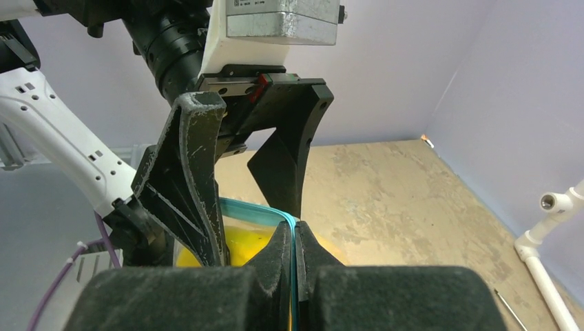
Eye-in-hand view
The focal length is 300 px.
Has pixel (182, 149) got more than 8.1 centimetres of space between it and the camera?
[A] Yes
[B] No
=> [A]
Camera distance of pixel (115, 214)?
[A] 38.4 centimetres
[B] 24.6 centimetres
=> [A]
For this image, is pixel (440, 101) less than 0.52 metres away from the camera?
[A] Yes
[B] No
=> [B]
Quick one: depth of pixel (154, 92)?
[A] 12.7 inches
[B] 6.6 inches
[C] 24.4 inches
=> [C]
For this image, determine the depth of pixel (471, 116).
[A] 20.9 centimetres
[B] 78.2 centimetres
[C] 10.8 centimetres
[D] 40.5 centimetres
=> [B]
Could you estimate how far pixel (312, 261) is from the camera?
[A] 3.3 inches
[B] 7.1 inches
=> [A]
